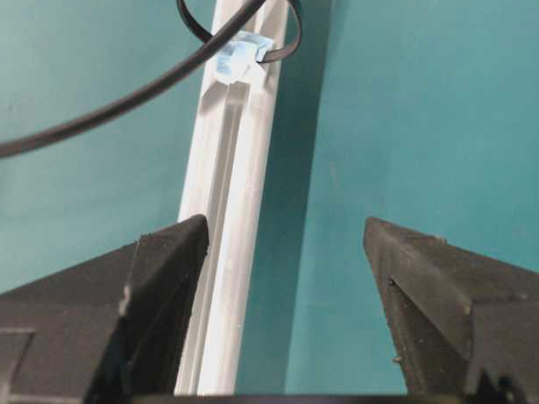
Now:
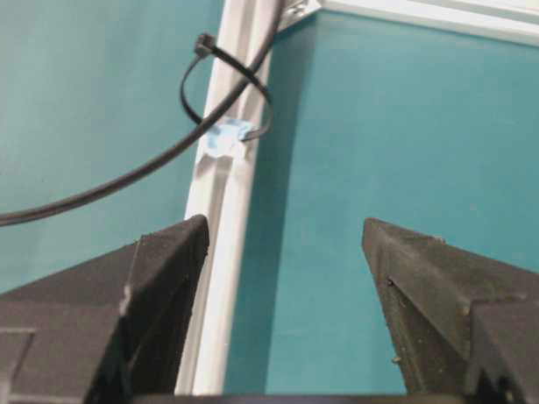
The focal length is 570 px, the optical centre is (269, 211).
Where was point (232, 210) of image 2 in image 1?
[248, 154]
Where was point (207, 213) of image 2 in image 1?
[215, 160]
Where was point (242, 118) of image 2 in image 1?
[261, 33]
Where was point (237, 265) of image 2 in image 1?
[253, 225]
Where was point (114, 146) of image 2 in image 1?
[99, 67]
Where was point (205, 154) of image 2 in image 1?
[214, 81]
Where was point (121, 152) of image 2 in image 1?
[108, 74]
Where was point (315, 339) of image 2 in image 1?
[348, 312]
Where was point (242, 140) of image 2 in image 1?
[261, 62]
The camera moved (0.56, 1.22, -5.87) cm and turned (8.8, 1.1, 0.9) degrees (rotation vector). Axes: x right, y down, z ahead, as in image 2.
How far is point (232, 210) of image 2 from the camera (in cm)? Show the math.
Match in image 1: (248, 154)
Lens distortion: small
Without the rotation = (248, 154) rotated by (-8.8, -1.1, -0.9) degrees = (237, 242)
Disparity in y = 242 - 210 = 32 px
Pixels from centre = 242 - 211 = 31 px
Depth = (focal length * move down - pixels from centre * move ahead) / disparity = (570 * 1.22 - 31 * (-5.87)) / 32 = (695.4 - (-181.97)) / 32 = 877.37 / 32 = 27.4 cm
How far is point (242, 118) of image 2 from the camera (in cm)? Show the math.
Match in image 1: (261, 33)
Lens distortion: small
Without the rotation = (261, 33) rotated by (-8.8, -1.1, -0.9) degrees = (248, 126)
Disparity in y = 126 - 118 = 8 px, too small to triangulate
Depth ≈ 28.8 cm
